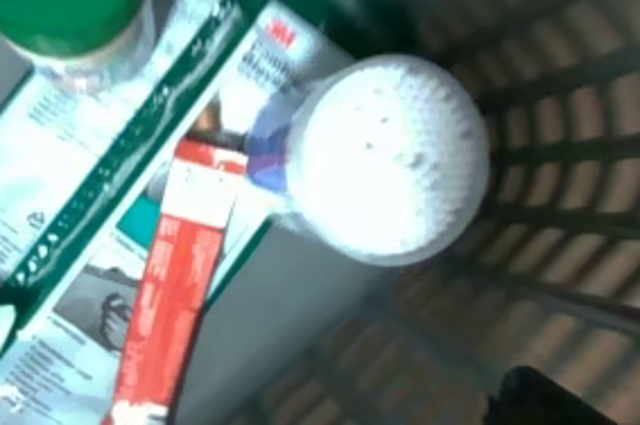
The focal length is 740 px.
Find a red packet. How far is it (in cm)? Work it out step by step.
Pixel: (206, 175)
Opposite edges: (136, 306), (195, 322)
Span in the image = √((195 - 136)² + (322 - 306)²) = 61 px
Real span ≈ 2.8 cm
Depth = focal length · real span / span in the image = 740 · 2.8 / 61 = 34.0 cm
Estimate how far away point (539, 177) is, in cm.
31.2
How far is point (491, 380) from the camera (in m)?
0.232
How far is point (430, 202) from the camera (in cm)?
28.0
